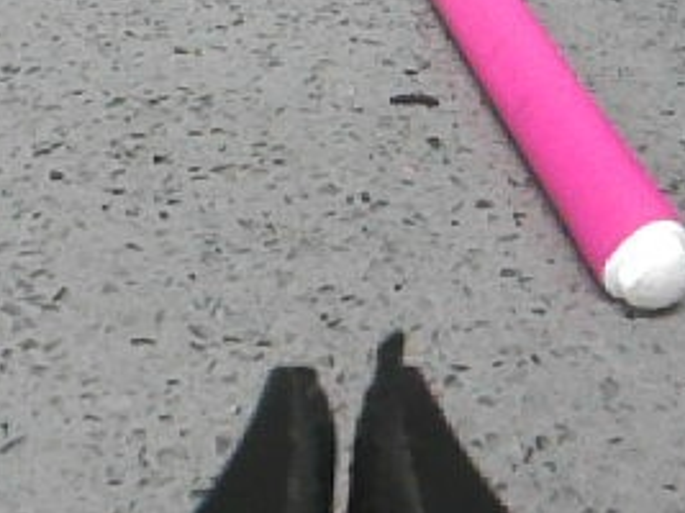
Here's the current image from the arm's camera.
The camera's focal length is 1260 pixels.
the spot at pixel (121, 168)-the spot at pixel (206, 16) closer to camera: spot at pixel (121, 168)
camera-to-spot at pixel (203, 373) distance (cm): 18.2
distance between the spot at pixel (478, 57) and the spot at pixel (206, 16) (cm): 5.7
